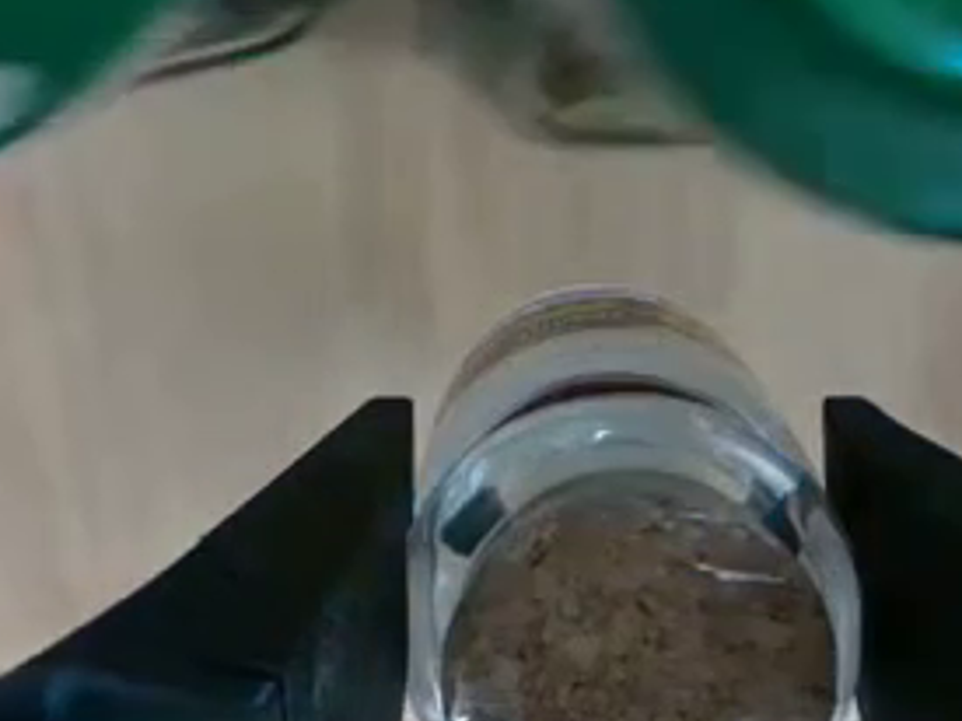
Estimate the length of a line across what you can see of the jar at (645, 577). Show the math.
True size ≈ 3.2 cm
Edges: (411, 577), (855, 577)
Size in the image = 855 - 411 = 444 px
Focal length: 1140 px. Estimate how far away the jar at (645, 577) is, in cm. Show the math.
Distance = focal length * true size / size in the image = 1140 * 3.2 / 444 = 8.2 cm
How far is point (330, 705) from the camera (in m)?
0.07
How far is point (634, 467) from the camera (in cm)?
8.4
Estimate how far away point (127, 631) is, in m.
0.06
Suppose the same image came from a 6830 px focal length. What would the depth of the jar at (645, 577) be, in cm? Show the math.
Distance = focal length * true size / size in the image = 6830 * 3.2 / 444 = 49.2 cm
